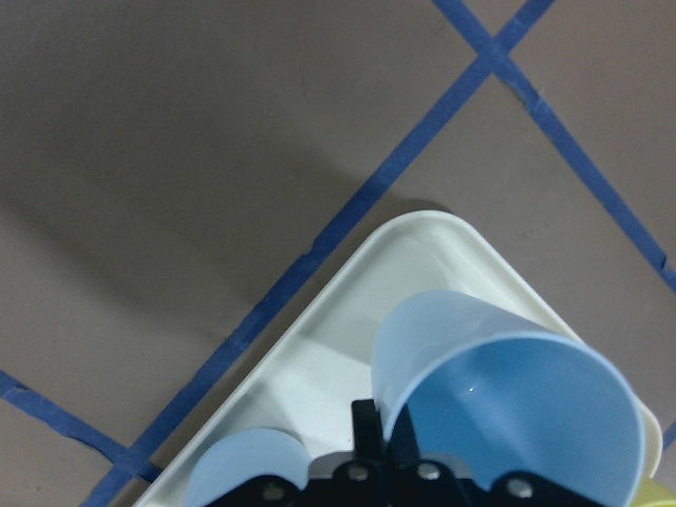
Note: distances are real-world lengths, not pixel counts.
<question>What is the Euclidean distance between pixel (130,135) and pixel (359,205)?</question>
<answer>approximately 9.7 centimetres</answer>
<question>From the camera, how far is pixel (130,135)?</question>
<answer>approximately 19.0 centimetres</answer>
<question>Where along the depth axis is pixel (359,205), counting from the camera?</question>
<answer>approximately 21.7 centimetres</answer>
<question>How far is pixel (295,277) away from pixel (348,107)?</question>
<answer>approximately 7.7 centimetres</answer>
